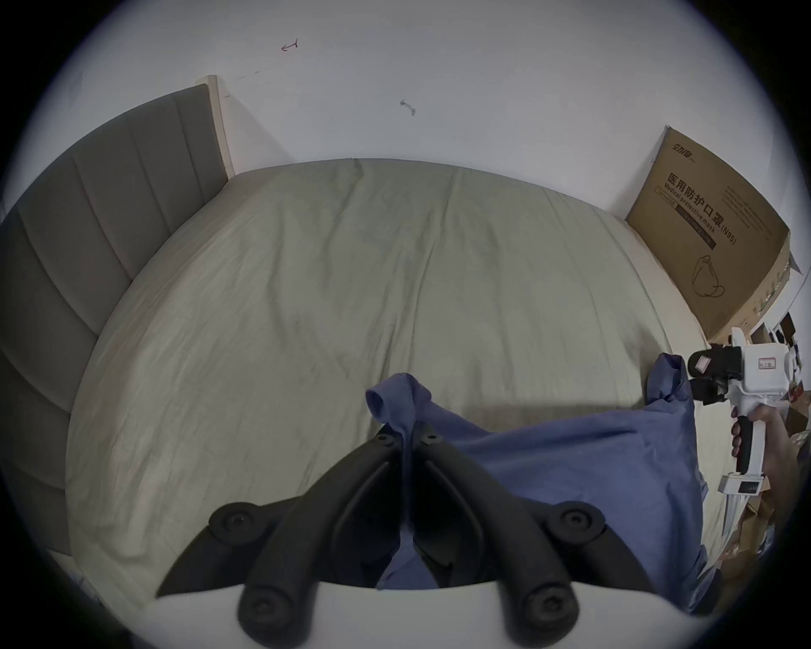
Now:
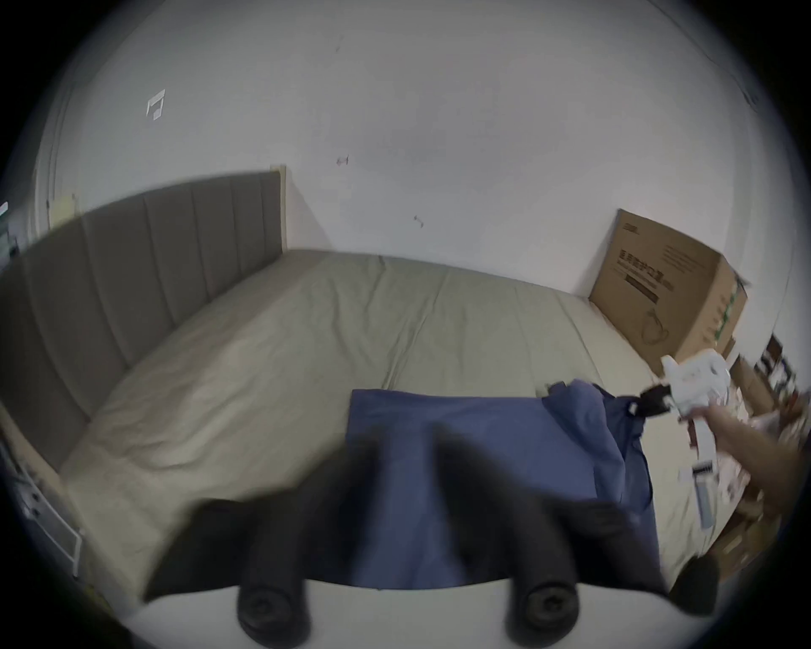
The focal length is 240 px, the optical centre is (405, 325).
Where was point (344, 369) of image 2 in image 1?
[285, 390]
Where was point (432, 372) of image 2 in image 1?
[455, 376]
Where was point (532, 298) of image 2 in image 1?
[572, 214]
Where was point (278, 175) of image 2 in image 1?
[206, 88]
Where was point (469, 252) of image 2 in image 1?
[482, 147]
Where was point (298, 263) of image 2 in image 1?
[240, 191]
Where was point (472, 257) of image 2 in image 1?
[487, 155]
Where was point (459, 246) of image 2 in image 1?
[469, 140]
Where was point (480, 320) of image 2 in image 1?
[520, 249]
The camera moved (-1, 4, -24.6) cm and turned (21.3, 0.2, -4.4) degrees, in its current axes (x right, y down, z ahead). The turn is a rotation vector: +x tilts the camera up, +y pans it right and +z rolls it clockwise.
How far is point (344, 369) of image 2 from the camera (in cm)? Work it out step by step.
Match in image 1: (285, 390)
Lens distortion: too large to triangulate
Estimated depth: about 40.9 cm
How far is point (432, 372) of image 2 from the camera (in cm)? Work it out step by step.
Match in image 1: (455, 376)
Lens distortion: small
Corrected for the turn = (455, 376) rotated by (-21.3, -0.2, 4.4) degrees = (454, 487)
Parallax in y = 487 - 372 = 115 px
Pixels from centre = 487 - 325 = 162 px
Depth = (focal length * move down - pixels from centre * move ahead) / parallax = (240 * 4 - 162 * (-24.6)) / 115 = (960 - (-3985.2)) / 115 = 4945.2 / 115 = 43.0 cm
